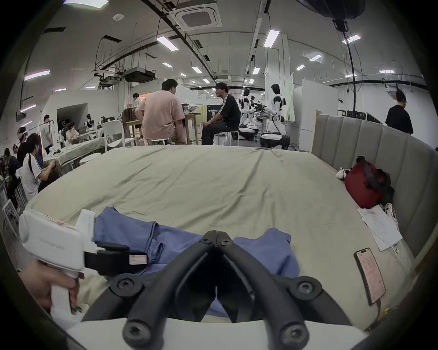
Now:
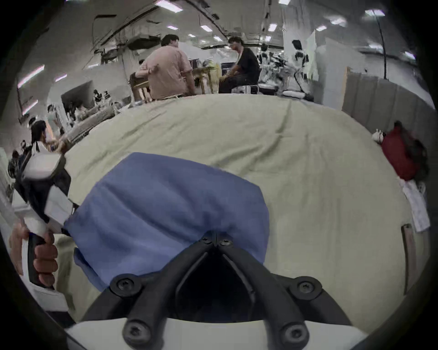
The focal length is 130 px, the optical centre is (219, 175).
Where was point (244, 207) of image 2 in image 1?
hidden
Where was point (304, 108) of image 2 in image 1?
[273, 159]
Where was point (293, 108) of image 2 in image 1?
[261, 161]
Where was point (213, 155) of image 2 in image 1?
[189, 213]
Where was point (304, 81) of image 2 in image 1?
[282, 124]
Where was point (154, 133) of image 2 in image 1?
[145, 187]
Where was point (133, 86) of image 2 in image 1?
[125, 121]
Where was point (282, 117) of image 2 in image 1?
[249, 175]
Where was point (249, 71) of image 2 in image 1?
[230, 120]
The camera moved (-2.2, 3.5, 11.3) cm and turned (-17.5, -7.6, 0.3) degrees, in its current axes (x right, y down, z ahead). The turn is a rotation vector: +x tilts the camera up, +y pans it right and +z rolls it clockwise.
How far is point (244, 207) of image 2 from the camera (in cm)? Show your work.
In image 1: hidden, so can't triangulate
Depth by eye ≈ 12.5 cm
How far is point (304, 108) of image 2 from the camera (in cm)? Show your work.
In image 1: (273, 159)
Lens distortion: too large to triangulate
Depth by eye ≈ 50.6 cm
